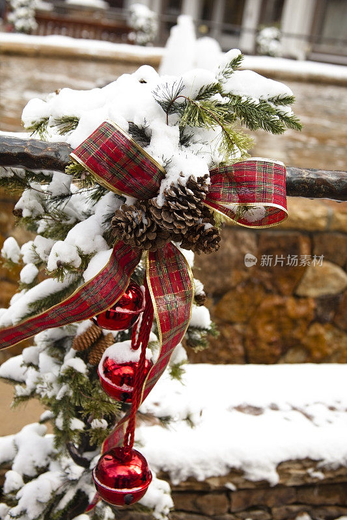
Depth-wise, the red jingle bell at pixel (122,476) or the pine cone at pixel (180,205): which comes first?
The pine cone.
How much extra depth does the point at (148,429) have over the red plaid ribbon at pixel (166,316)? Report lengths in mm. A rough figure will do.
524 millimetres behind.
For this image, is the point at (239,166) less than 530 millimetres away from the camera? True or false?
False
How far is the pine cone at pixel (180,205) to the red plaid ribbon at pixel (166,316)? Report lengths in mm. A rough figure will do.
Estimated: 142 millimetres.
